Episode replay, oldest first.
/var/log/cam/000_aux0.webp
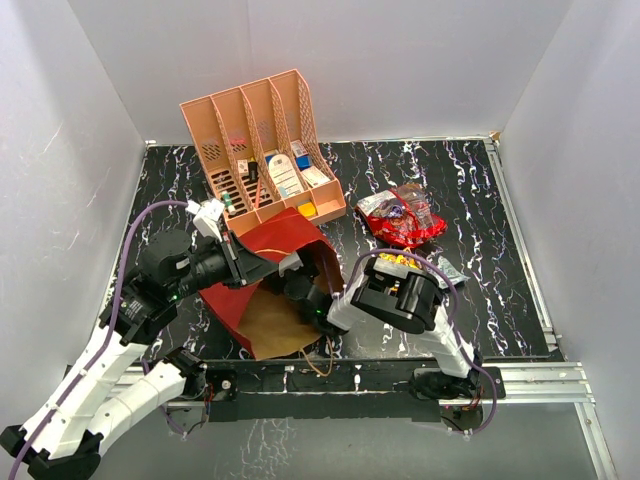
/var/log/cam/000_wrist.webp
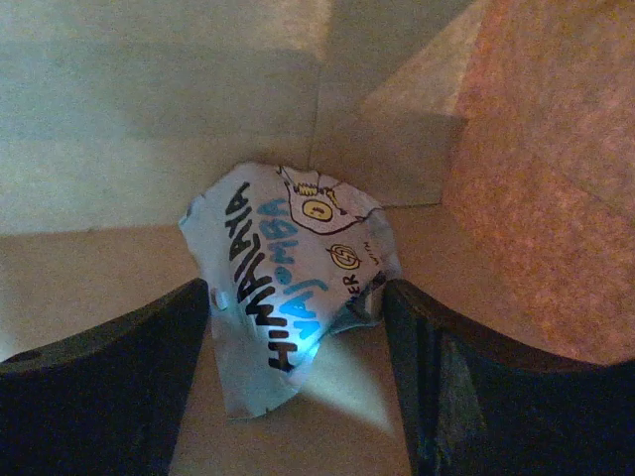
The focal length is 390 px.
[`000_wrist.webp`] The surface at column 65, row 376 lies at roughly 0.060 meters from the camera.
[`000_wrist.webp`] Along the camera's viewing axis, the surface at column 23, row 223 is 0.155 meters out.
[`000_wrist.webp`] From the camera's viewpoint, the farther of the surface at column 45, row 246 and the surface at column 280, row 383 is the surface at column 45, row 246.
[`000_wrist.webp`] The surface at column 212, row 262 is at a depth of 0.144 meters.
